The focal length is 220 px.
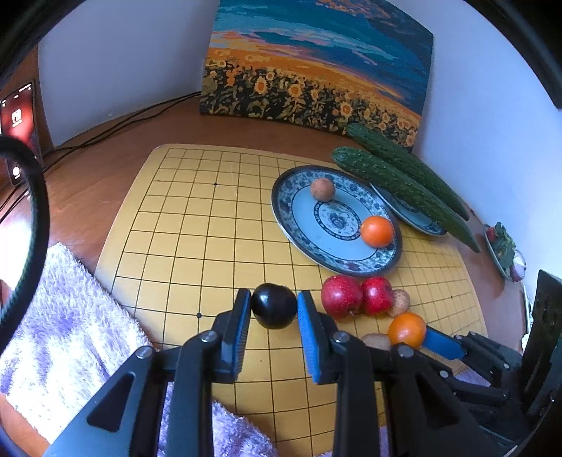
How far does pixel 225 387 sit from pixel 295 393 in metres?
0.04

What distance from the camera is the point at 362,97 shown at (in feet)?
1.10

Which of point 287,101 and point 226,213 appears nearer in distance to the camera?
point 226,213

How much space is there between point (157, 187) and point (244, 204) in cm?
9.3

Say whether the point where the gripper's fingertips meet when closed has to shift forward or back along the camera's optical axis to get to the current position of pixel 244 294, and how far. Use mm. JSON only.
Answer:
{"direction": "back", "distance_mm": 20}

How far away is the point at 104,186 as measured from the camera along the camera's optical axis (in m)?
0.18

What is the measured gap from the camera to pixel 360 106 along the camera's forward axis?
1.139 ft

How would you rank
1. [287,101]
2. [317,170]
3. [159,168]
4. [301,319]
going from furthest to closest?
[287,101]
[317,170]
[159,168]
[301,319]

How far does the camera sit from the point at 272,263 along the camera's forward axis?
17.1 cm

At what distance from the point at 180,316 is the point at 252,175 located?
0.543 feet

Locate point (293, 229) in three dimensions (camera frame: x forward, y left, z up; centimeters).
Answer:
(18.8, -1.8, 0.9)

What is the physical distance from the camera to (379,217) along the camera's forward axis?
188 millimetres

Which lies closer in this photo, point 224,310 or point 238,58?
point 224,310

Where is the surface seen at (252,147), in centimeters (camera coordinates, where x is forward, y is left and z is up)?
(27.7, 2.8, 12.7)

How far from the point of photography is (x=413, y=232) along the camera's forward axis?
0.803 ft

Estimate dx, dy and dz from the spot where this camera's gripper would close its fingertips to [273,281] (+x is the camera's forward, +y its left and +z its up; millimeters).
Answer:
(31, -1, 4)

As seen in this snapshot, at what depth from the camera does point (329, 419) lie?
104 mm

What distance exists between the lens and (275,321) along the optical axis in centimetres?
11.7

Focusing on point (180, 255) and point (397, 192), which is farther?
point (397, 192)

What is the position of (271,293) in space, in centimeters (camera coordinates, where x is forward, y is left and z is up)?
(11.8, 0.0, -3.0)

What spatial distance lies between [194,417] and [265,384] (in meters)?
0.09

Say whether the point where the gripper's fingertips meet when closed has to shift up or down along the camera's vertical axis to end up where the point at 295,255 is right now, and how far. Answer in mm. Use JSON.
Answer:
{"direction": "up", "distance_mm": 21}

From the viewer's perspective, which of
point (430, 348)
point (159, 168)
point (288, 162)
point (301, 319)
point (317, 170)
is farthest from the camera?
point (288, 162)

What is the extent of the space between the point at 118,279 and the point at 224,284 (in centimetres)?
8.5

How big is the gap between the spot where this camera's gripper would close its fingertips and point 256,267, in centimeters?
3.9

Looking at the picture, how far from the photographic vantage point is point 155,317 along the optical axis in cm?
12.4

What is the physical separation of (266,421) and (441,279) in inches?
9.90
